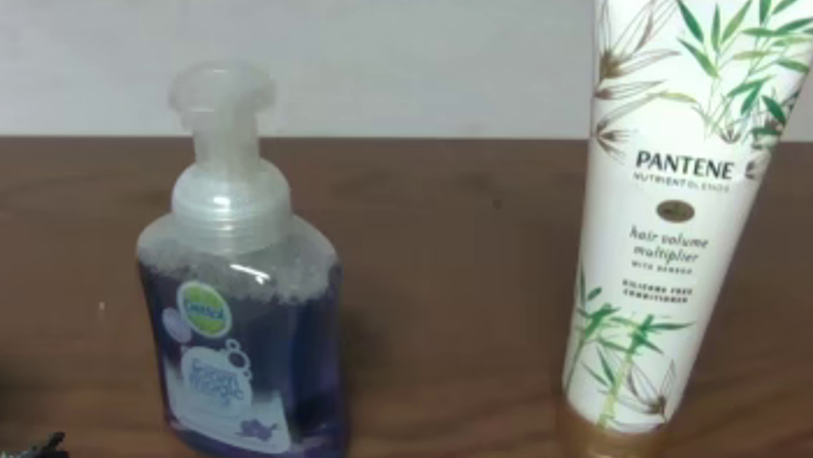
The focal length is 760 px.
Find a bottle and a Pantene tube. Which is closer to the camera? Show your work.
Bottle: at (238, 263), depth: about 26.1 cm
Pantene tube: at (711, 15), depth: about 22.7 cm
Comparison: 22.7 < 26.1
Answer: Pantene tube
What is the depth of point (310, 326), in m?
0.277
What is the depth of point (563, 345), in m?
0.394
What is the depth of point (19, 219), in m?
0.479
